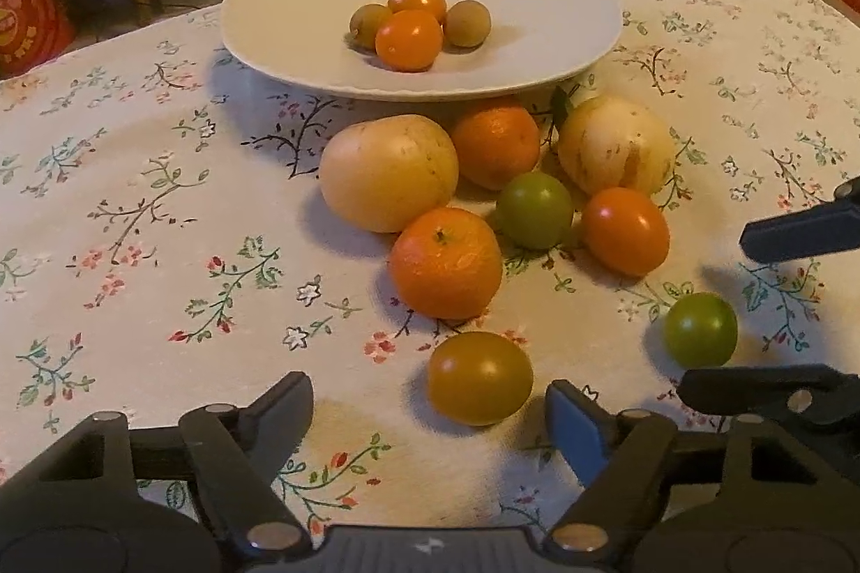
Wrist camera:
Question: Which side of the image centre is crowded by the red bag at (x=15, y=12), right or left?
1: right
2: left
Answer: 2: left

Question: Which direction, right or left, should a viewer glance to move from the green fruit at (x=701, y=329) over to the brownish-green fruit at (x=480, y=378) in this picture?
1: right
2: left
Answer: 2: left

